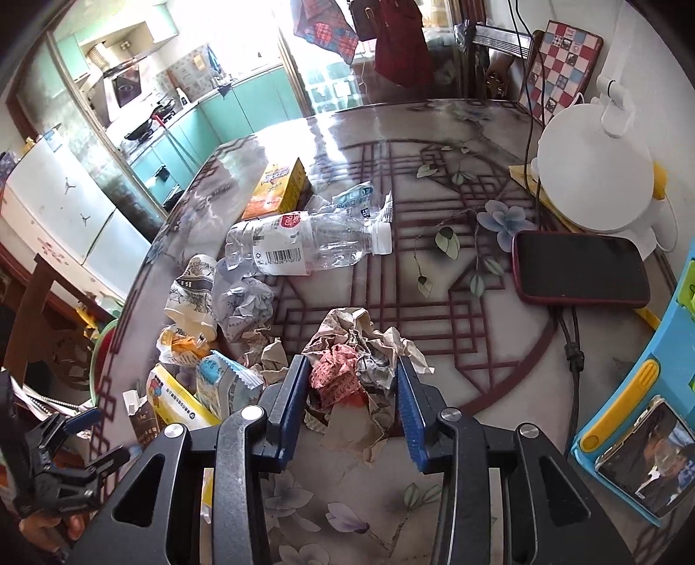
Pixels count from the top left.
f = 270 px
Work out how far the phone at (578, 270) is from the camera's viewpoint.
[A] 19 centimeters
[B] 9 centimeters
[A] 19 centimeters

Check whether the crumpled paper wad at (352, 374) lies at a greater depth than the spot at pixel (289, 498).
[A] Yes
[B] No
[B] No

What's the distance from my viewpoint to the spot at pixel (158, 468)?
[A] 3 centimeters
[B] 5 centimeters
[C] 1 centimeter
[B] 5 centimeters

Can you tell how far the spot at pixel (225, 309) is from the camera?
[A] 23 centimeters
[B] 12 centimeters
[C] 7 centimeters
[A] 23 centimeters

